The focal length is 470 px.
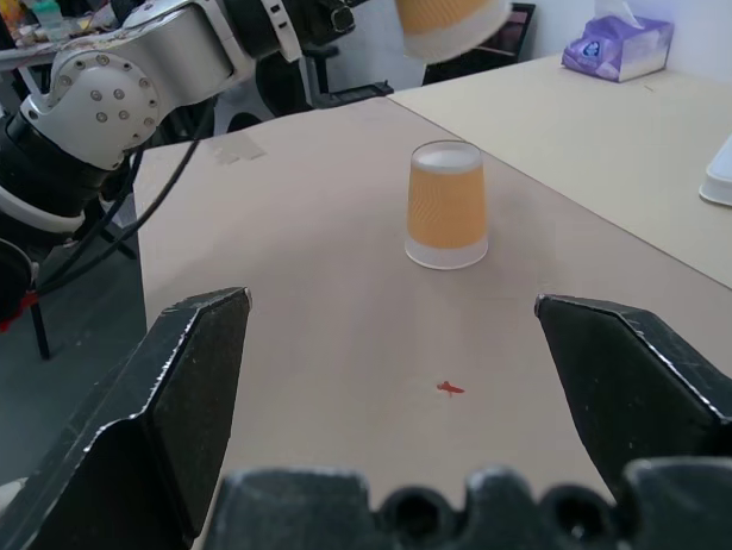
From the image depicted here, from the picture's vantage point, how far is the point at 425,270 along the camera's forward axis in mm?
376

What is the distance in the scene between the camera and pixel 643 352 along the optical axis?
2.69 inches

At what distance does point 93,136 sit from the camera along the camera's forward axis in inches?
10.25

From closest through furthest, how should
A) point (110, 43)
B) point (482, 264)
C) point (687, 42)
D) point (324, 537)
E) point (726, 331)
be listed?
point (324, 537)
point (110, 43)
point (726, 331)
point (482, 264)
point (687, 42)

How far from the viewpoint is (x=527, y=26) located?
88.6 cm

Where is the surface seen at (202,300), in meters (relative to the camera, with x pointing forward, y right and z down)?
(0.081, -0.028, 0.004)

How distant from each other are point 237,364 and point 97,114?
0.746 ft

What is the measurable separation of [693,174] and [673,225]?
0.104 meters

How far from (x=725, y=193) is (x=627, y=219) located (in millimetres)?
82

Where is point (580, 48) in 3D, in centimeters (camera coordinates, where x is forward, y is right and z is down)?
(72.5, 33.1, -35.1)

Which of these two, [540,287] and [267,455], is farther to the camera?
[540,287]

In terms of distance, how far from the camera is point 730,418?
0.187ft

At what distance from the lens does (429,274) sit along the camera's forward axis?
373mm

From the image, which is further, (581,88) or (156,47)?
(581,88)

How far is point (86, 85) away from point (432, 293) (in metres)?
0.253

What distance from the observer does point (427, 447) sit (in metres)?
0.251

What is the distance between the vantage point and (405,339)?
31.8cm

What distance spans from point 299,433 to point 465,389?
100 mm

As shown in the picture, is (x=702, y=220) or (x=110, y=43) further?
(x=702, y=220)

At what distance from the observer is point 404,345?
314 millimetres

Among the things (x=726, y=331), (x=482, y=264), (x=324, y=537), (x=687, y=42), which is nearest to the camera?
(x=324, y=537)

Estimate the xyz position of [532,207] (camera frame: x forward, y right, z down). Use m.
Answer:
(0.435, 0.154, -0.062)

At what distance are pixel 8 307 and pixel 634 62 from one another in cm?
79.6
